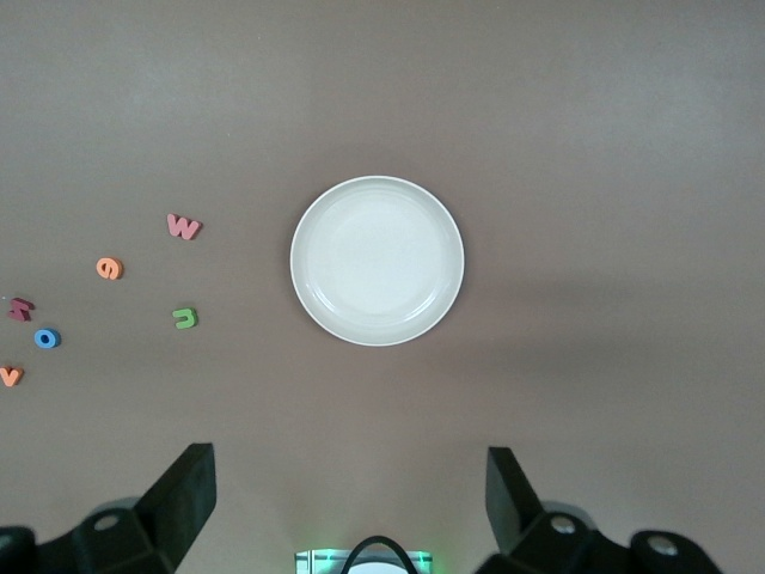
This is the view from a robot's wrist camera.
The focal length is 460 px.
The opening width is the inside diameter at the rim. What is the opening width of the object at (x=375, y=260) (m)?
About 0.19 m.
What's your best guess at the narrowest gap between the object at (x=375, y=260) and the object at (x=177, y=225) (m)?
About 0.11 m.
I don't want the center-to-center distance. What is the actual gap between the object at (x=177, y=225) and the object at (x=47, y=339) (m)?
About 0.20 m.
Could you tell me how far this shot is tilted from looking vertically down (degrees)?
About 14°.
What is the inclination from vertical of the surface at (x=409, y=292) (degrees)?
About 87°.
